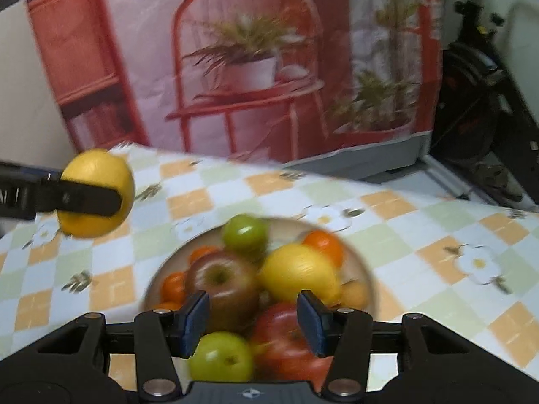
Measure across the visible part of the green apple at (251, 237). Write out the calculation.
Actual size ≈ 4.4 cm
Opposite edges: (224, 226), (267, 245)
Size in the image = sqrt((267 - 224)^2 + (245 - 226)^2) = 47 px
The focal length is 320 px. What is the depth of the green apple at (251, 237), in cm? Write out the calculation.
Depth = focal length * actual size / size in the image = 320 * 4.4 / 47 = 30.0 cm
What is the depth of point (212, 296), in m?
0.22
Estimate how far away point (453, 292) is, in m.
0.24
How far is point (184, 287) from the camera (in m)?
0.24
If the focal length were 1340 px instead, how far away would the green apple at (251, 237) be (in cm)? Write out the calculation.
Depth = focal length * actual size / size in the image = 1340 * 4.4 / 47 = 125.4 cm
